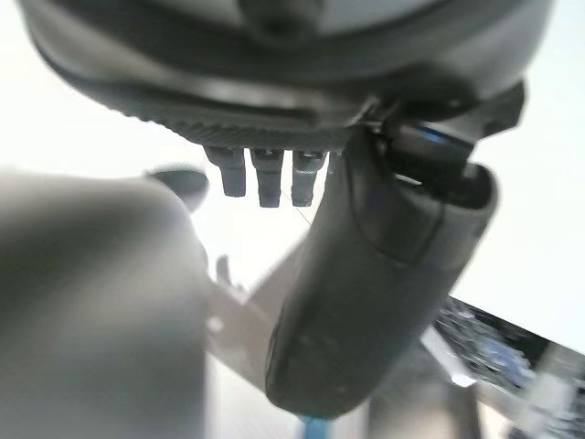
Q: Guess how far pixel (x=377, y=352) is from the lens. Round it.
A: That's 7 cm.
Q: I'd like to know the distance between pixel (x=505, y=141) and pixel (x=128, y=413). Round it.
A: About 19 cm apart.
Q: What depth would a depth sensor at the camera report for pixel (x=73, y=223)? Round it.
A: Pixel (x=73, y=223) sits about 10 cm away.
